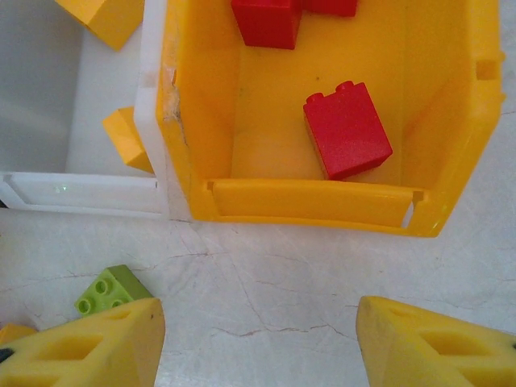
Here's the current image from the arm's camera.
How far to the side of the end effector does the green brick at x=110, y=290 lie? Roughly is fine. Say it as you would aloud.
Nine centimetres to the left.
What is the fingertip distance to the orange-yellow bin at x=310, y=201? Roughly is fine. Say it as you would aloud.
Seven centimetres.
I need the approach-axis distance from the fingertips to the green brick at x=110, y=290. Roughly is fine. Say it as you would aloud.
Seven centimetres.
